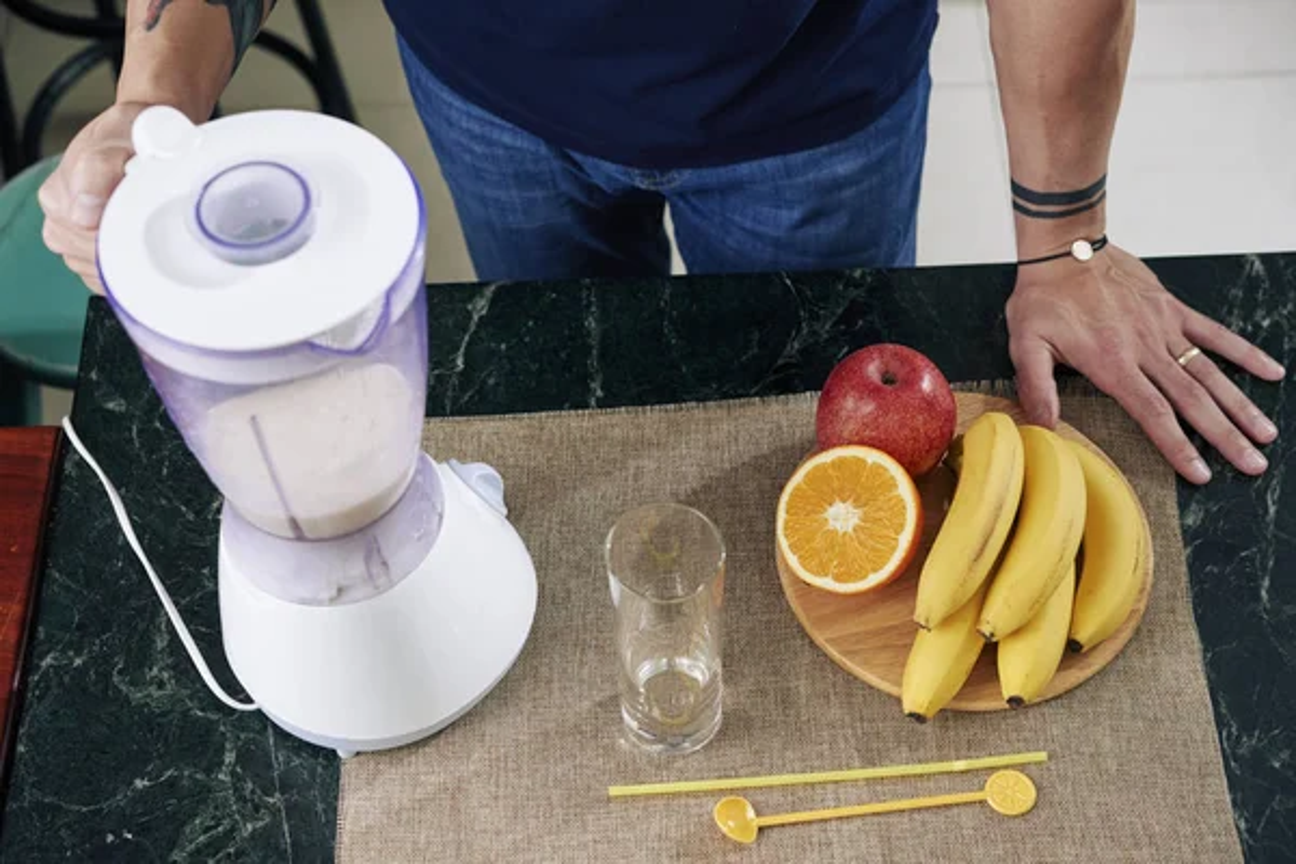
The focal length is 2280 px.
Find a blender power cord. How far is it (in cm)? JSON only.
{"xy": [154, 577], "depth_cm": 121.2}
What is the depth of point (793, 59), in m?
1.313
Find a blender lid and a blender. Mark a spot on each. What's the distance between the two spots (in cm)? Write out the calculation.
Blender lid: pixel (255, 227), depth ≈ 97.4 cm
Blender: pixel (314, 420), depth ≈ 104.3 cm
Difference across the image ≈ 8.3 cm
Depth difference = 104.3 − 97.4 = 6.9 cm
Straight-line distance = √(difference across the image² + depth difference²) = √(8.3² + 6.9²) = 10.8 cm
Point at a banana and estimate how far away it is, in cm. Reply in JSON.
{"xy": [973, 517], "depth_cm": 116.4}
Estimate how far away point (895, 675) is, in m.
1.178
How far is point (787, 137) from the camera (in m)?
1.357
